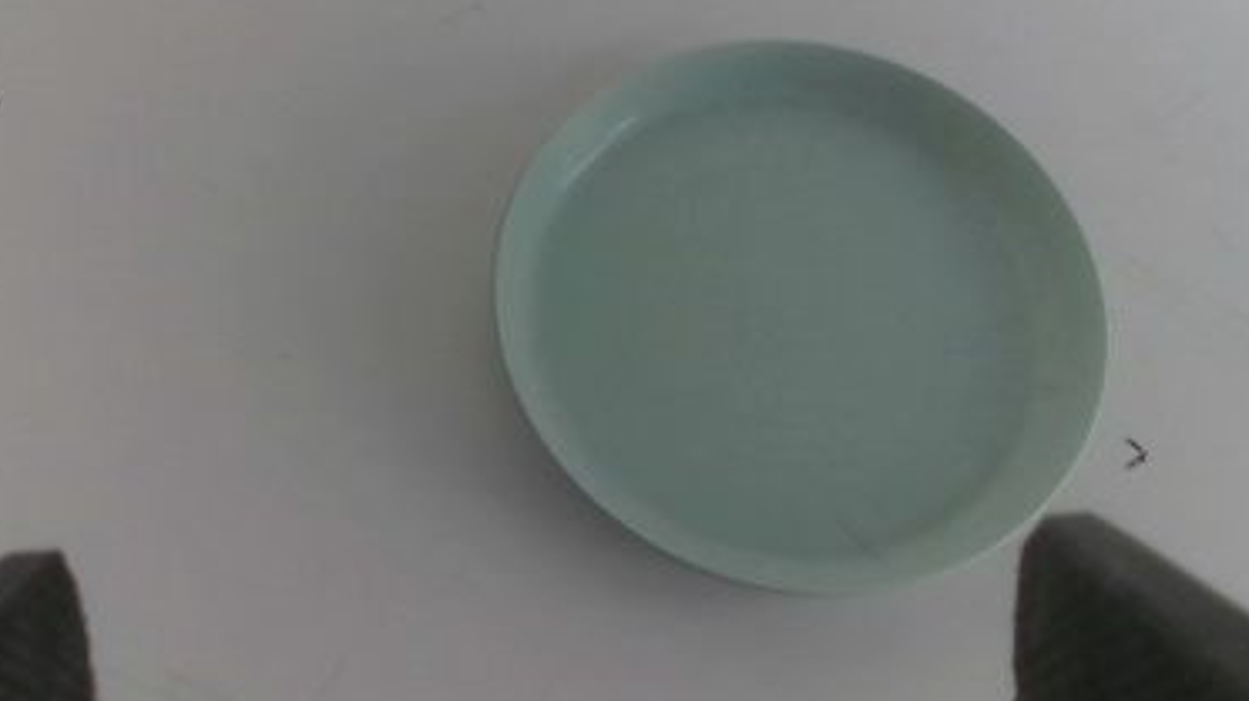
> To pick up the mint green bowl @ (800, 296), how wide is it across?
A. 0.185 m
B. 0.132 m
A.
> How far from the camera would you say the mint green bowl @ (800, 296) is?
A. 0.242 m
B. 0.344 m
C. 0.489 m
C.
